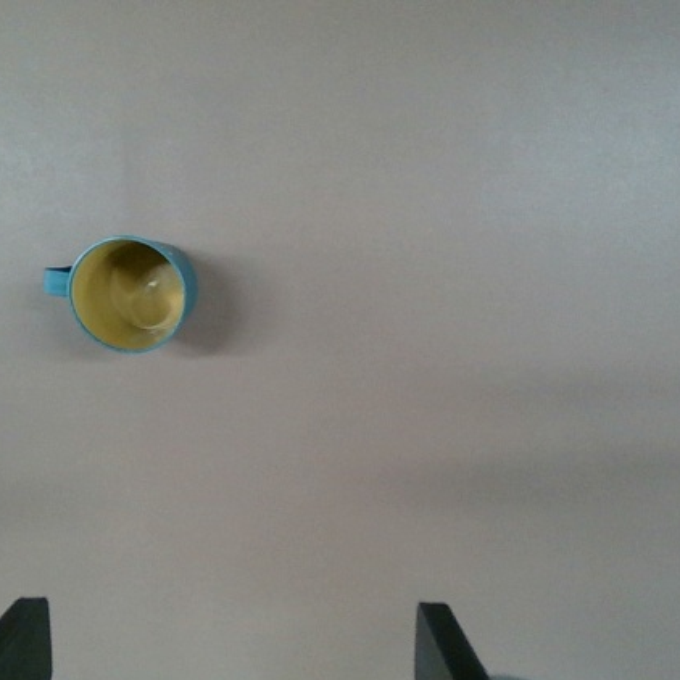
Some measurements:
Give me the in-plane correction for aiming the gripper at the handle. 6 inches left and 4 inches up
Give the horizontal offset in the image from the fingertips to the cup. 4 inches left
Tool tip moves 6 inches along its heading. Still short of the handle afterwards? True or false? true
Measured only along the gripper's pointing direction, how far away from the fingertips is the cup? 14 inches
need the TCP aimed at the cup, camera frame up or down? up
